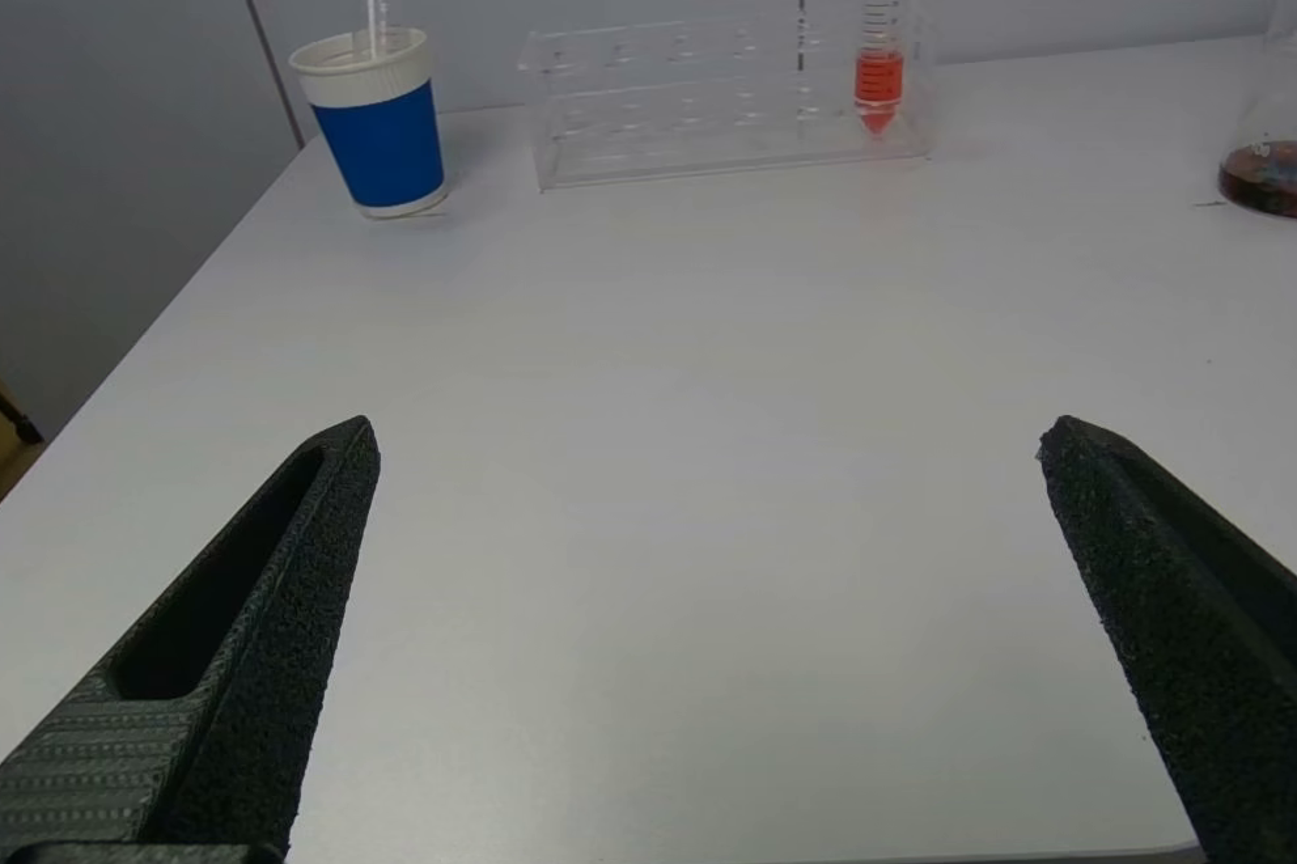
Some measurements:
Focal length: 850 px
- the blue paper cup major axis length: 9.3 cm
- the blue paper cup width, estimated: 6.6 cm
